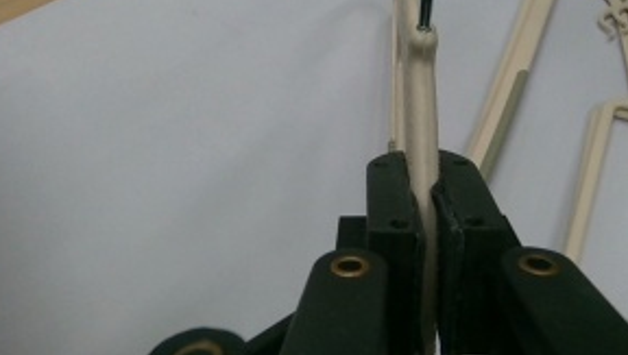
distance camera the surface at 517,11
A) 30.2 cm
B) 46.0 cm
A
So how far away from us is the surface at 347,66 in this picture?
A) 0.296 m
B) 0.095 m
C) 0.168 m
A
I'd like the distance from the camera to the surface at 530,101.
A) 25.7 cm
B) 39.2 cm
A
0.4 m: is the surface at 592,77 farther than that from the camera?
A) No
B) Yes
A
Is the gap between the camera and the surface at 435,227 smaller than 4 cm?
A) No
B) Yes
A
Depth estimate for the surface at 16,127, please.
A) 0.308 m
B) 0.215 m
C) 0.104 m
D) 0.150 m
A
